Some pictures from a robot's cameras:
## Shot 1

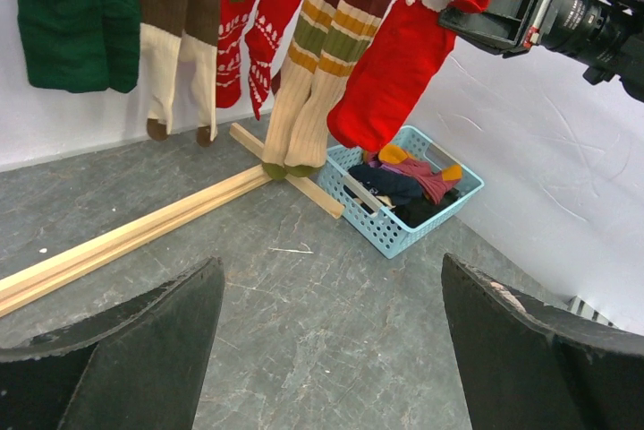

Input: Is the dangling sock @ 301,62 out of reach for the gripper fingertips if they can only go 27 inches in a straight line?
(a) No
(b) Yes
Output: (a)
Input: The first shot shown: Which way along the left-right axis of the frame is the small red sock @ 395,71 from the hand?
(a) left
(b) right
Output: (b)
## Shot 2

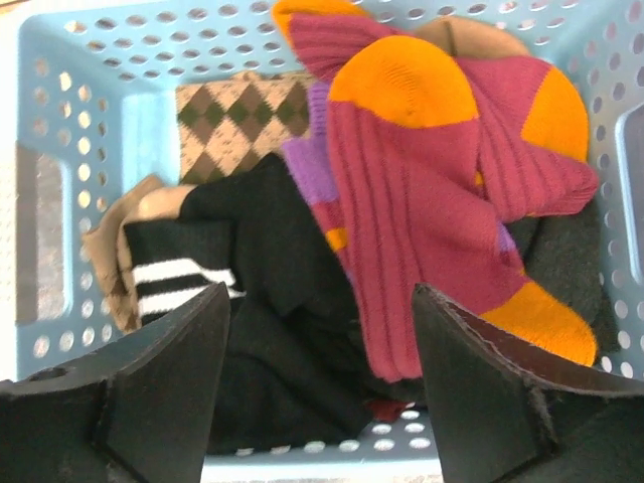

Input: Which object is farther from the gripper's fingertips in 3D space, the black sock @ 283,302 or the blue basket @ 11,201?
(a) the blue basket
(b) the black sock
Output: (a)
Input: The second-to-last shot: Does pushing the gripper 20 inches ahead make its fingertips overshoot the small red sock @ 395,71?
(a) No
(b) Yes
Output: (b)
